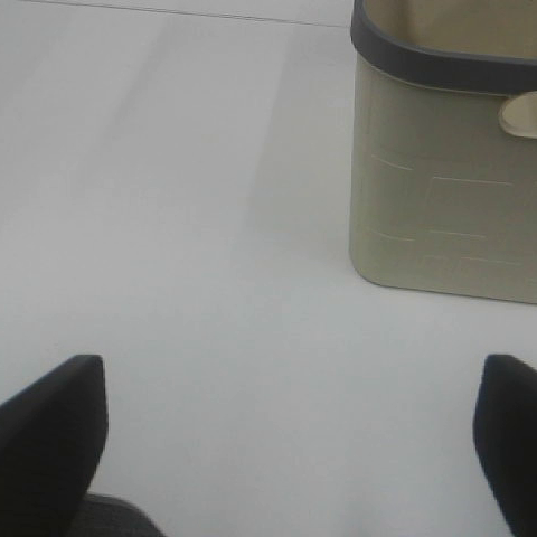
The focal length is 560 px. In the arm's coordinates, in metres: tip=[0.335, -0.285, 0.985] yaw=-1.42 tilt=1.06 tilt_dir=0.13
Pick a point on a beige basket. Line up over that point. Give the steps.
Beige basket: pixel (469, 212)
Spot straight below the gripper: below the image
Gap right in the image ≈ 0.120 m
Gap up in the image ≈ 0.187 m
Image right, in the arm's axes = (cos(yaw), sin(yaw)) = (cos(-1.42), sin(-1.42)) = (0.150, -0.989)
Image up, in the arm's axes = (-sin(yaw), cos(yaw)) = (0.989, 0.150)
Move = gap right × image right + gap up × image up = 0.120 × (0.150, -0.989) + 0.187 × (0.989, 0.150) = (0.203, -0.091) m
New position = tip + move = (0.335, -0.285) + (0.203, -0.091) = (0.538, -0.376) m
Distance to move = √(0.203² + (-0.091)²) = 0.222 m
Lined up to begin with (within 0.02 m)? 0.222 ≥ 0.02, so no
